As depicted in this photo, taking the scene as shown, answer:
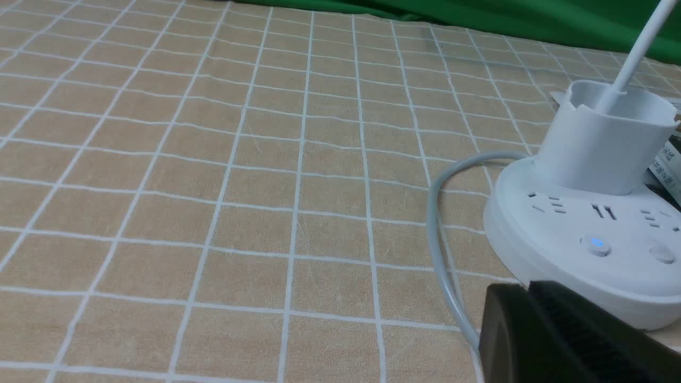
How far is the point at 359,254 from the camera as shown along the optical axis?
29.5cm

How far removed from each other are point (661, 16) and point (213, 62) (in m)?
0.365

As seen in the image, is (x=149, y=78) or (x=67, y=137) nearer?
(x=67, y=137)

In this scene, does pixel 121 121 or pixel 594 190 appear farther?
pixel 121 121

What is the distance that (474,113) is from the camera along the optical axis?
459mm

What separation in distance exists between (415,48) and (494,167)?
9.30 inches

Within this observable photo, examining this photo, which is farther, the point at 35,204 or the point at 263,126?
the point at 263,126

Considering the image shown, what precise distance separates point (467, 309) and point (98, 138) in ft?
0.926

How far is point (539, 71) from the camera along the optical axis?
0.561 meters

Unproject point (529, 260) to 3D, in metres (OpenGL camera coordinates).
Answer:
(0.109, -0.037, -0.283)

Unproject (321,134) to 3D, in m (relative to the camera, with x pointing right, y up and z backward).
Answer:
(-0.017, 0.051, -0.393)

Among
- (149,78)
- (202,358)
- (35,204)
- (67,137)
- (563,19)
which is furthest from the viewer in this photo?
(563,19)

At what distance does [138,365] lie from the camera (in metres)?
0.224

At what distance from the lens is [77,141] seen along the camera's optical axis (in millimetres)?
346

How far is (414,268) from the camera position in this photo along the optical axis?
0.291 m

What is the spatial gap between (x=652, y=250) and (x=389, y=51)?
35.4 centimetres

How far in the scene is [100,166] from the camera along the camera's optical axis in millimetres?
329

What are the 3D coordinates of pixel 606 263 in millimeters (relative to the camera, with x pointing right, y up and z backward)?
(148, -37, -271)

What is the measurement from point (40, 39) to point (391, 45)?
1.187 feet

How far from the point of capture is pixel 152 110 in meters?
0.390

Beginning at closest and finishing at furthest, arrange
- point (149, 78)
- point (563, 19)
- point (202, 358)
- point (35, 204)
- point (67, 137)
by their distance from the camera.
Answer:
point (202, 358)
point (35, 204)
point (67, 137)
point (149, 78)
point (563, 19)

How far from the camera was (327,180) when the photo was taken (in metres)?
0.347

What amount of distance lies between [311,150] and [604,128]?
0.200 metres
